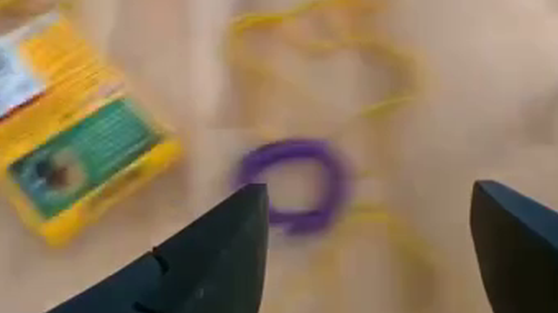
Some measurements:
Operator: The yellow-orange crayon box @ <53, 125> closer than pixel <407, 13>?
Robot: Yes.
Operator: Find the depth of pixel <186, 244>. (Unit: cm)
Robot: 7.8 centimeters.
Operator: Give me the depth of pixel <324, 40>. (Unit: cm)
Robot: 30.0 centimeters.
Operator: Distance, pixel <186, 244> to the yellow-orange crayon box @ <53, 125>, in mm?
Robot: 201 millimeters.
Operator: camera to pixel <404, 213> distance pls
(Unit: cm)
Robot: 25.7 centimeters.
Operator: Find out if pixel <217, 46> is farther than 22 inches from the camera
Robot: No.
